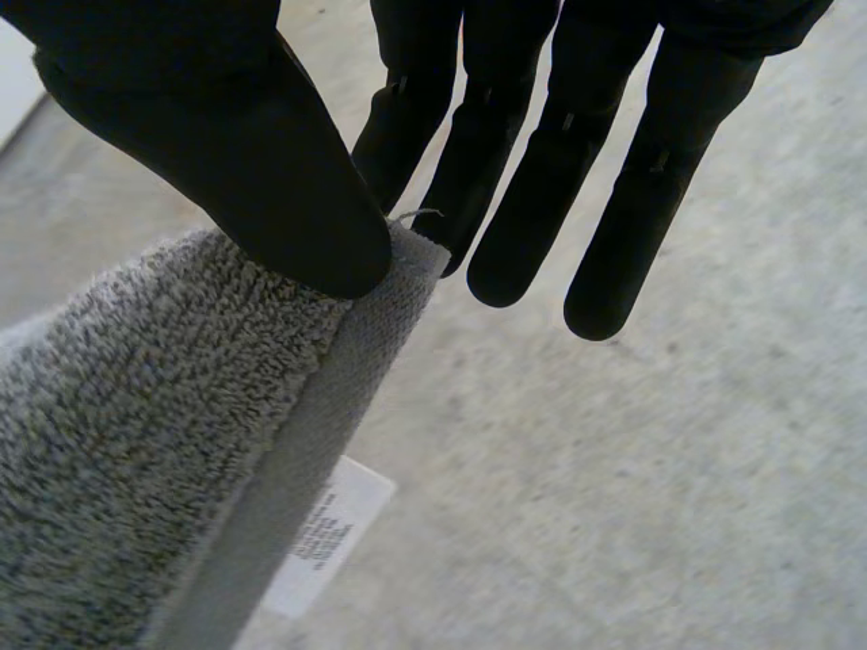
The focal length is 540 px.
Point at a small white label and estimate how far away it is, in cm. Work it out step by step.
Position in the image: (325, 535)
Edge pixels: (288, 617), (370, 470)
Size in the image = sqrt((370 - 288)**2 + (617 - 470)**2) = 168 px
Real size ~ 19.3 cm
Distance from the camera = focal length * real size / size in the image = 540 * 19.3 / 168 = 62.0 cm
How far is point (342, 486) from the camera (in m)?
0.630
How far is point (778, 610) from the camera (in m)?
0.535
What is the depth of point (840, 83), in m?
0.616
